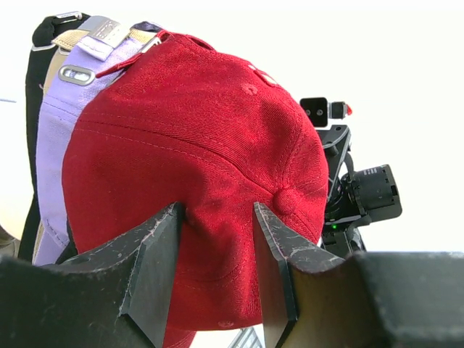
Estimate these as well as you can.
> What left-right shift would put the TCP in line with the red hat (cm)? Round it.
Left 1 cm.
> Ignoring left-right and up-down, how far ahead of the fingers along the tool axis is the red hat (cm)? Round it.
2 cm.
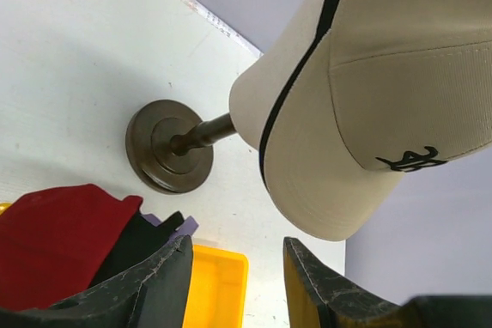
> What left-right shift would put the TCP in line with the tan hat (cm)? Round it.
Right 9 cm.
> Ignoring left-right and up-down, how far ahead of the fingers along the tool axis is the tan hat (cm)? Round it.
12 cm.
